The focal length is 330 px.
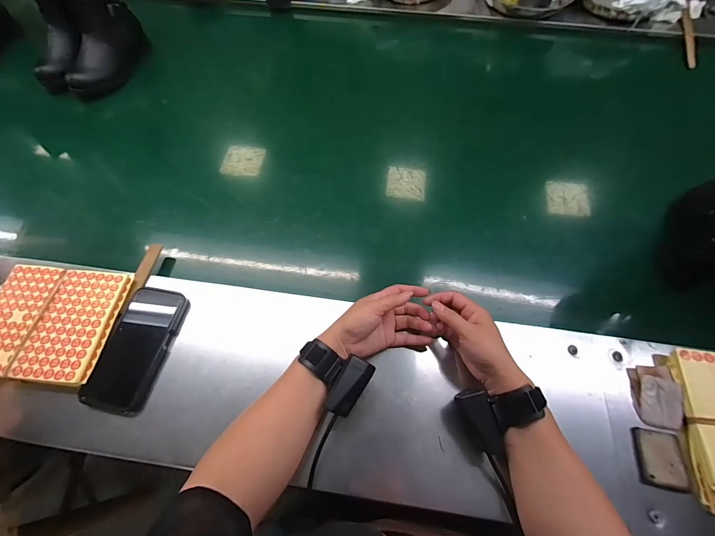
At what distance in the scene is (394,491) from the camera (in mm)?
388

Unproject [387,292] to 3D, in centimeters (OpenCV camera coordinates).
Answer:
(4.3, 3.5, 47.0)

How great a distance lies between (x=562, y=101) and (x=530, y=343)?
82.1 centimetres

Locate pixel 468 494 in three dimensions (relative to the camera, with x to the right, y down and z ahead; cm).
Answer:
(12.9, 26.4, 38.4)

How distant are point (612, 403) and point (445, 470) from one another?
0.809 feet

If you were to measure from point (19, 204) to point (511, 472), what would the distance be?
2.079 m

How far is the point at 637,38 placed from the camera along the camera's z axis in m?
0.884

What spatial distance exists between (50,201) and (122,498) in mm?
1386

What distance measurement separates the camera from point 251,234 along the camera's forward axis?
583 millimetres

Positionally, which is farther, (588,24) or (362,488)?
(588,24)

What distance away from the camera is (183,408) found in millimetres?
429

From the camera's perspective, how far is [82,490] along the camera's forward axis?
82.8 centimetres

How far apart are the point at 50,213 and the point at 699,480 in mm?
2224

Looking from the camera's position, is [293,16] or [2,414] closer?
[2,414]

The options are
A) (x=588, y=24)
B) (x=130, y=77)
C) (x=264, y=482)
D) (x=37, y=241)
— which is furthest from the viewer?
(x=37, y=241)

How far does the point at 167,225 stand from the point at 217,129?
1.077 ft

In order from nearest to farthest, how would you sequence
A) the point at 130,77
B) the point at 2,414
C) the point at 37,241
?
1. the point at 2,414
2. the point at 130,77
3. the point at 37,241

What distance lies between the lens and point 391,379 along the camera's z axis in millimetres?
450

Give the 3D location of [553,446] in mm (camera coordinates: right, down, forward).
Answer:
(212, 193, 356)

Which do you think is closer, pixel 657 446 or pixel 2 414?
pixel 657 446

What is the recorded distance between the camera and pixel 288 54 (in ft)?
3.307

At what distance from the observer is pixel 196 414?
427 mm

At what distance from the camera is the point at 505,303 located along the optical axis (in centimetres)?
52.1
